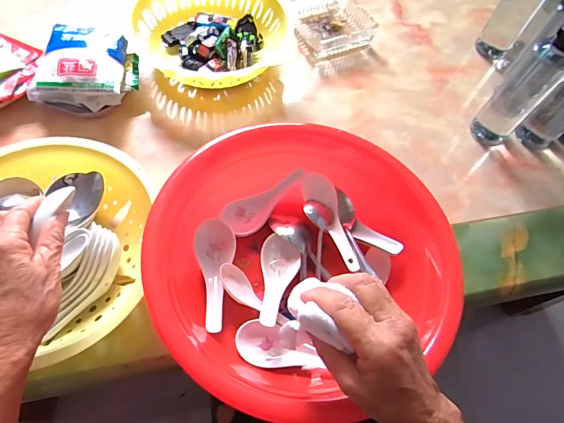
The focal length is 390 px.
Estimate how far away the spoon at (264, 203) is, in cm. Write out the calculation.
Edge pixels: (220, 216), (305, 173)
Real size across the line of sight ≈ 11.7 cm
Size in the image = √((305 − 220)² + (216 − 173)²) = 95 px
Depth = focal length × real size / size in the image = 390 × 11.7 / 95 = 48.0 cm
